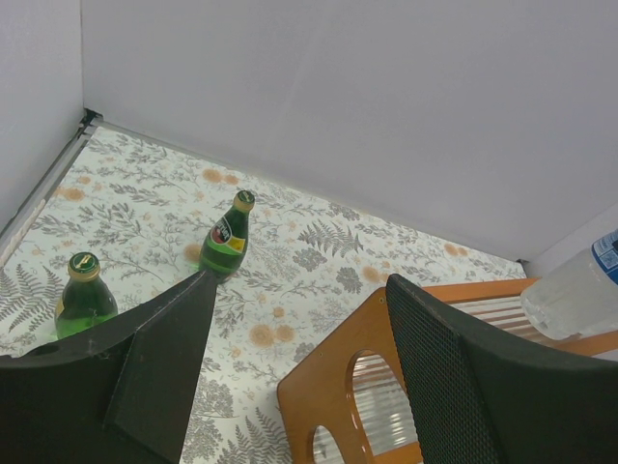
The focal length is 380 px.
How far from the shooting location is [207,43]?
0.664 metres

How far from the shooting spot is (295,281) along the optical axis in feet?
2.302

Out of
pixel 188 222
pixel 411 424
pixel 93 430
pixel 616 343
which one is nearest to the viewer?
pixel 93 430

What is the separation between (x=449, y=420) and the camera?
3.33 inches

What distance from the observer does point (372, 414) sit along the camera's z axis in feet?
1.962

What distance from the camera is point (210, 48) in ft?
2.198

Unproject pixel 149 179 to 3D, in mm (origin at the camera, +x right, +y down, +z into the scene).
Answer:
(-288, -106, 713)

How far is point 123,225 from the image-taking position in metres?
0.630

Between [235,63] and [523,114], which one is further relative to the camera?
[523,114]

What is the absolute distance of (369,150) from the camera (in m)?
0.817

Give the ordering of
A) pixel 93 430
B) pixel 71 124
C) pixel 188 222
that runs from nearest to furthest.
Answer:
1. pixel 93 430
2. pixel 188 222
3. pixel 71 124

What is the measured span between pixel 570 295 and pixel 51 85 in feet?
2.542

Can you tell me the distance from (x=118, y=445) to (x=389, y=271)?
778mm

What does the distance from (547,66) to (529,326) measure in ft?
1.688

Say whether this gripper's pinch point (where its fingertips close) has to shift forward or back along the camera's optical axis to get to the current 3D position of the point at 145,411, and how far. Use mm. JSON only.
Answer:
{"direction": "back", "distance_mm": 62}

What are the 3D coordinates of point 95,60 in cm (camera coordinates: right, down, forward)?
(-38.0, -32.2, 68.9)

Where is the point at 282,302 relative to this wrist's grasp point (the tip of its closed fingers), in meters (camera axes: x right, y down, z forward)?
(-0.032, 0.098, 0.514)

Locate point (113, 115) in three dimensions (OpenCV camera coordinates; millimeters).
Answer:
(-386, -246, 772)

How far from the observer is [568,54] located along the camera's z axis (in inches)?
25.95

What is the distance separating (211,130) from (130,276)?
1.186ft

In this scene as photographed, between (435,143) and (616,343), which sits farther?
(435,143)

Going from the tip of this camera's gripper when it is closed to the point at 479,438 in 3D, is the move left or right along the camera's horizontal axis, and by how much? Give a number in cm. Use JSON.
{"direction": "right", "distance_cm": 3.5}

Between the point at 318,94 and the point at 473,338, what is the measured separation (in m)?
0.710

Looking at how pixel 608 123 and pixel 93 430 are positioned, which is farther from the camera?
pixel 608 123

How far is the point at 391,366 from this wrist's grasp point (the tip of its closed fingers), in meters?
0.234

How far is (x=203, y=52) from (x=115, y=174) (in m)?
0.272

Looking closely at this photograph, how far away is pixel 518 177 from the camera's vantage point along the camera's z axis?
2.813 feet
